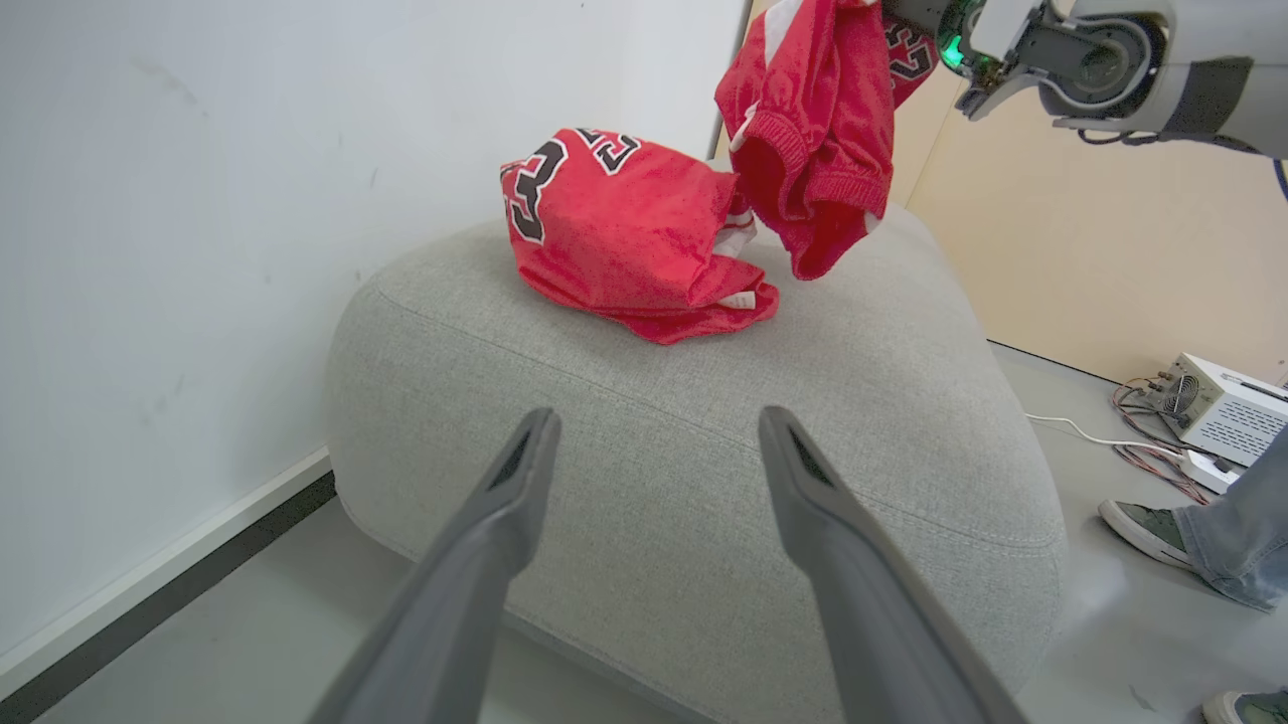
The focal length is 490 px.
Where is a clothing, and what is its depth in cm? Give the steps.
Location: (619, 207)
Edges: (501, 182), (777, 290)
Apparent span = sqrt((777 - 501)^2 + (290 - 182)^2) = 296 px
Real span ≈ 21.2 cm
Distance from the camera = focal length * real span / apparent span = 490 * 21.2 / 296 = 35.1 cm
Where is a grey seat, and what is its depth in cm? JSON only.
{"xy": [664, 591], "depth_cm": 31.5}
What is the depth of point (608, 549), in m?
0.318
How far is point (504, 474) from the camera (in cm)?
9.0
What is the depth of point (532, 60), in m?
0.632
